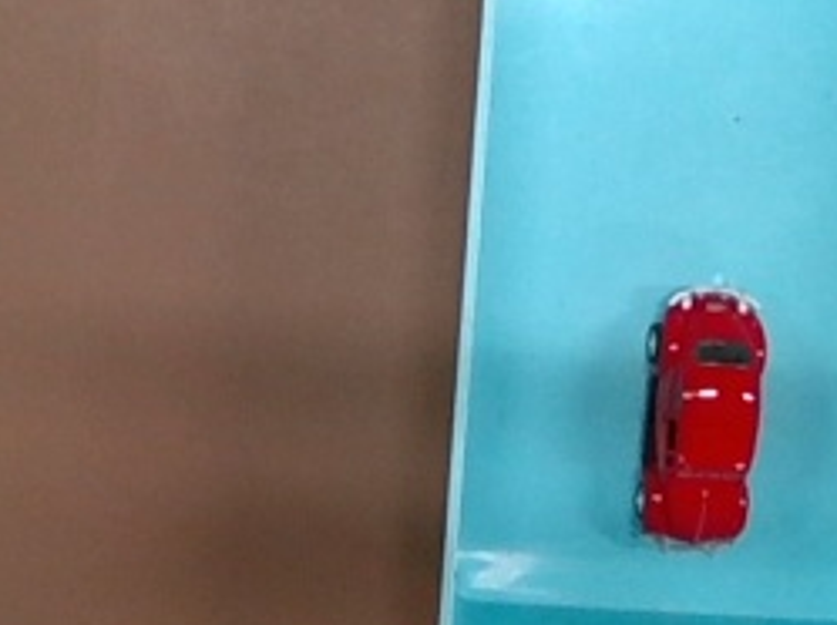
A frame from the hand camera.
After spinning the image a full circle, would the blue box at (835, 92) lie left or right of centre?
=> right
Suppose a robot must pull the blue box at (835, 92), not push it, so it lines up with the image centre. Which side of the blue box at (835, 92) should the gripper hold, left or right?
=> left
